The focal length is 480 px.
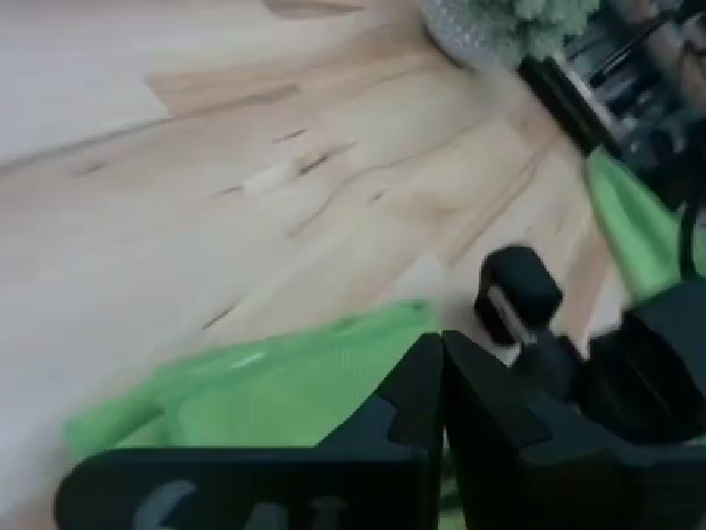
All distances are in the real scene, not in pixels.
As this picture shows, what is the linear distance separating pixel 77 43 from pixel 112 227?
95 mm

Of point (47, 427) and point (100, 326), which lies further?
point (100, 326)

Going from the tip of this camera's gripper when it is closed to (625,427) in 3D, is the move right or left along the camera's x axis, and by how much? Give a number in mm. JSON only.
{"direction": "right", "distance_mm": 98}

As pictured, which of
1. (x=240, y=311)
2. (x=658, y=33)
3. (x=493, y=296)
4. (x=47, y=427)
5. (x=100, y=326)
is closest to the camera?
(x=47, y=427)

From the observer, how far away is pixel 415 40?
41.3 cm

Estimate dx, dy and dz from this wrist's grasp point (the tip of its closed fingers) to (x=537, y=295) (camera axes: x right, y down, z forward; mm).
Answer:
(72, -5, 121)

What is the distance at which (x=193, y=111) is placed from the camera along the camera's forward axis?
244 mm

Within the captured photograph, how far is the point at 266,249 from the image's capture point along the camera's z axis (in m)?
0.229

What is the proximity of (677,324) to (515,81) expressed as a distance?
0.401m

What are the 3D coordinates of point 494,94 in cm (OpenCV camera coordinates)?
(13.9, -16.6, 45.6)

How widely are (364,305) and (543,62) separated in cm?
44.0

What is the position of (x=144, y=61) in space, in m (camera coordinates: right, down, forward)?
(-0.101, -0.099, 0.241)

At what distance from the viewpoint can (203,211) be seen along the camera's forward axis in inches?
8.69

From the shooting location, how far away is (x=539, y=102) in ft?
1.691

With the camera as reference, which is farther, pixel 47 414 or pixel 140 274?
pixel 140 274

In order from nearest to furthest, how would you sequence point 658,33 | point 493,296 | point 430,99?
point 493,296 < point 430,99 < point 658,33

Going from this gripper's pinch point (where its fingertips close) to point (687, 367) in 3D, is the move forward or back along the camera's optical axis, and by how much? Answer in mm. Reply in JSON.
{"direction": "forward", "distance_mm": 55}

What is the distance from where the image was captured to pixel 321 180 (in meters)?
0.271

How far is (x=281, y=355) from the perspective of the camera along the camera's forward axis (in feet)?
0.646

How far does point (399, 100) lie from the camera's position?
35.3cm

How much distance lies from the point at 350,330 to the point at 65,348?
0.110 m

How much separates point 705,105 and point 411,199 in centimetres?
170.7

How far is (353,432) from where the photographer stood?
2.40 inches

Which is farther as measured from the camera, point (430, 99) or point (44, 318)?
point (430, 99)

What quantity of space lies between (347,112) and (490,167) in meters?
0.139

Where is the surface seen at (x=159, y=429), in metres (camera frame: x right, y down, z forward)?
(-0.064, 0.055, 0.163)

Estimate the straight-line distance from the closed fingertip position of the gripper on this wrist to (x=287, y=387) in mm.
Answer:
97
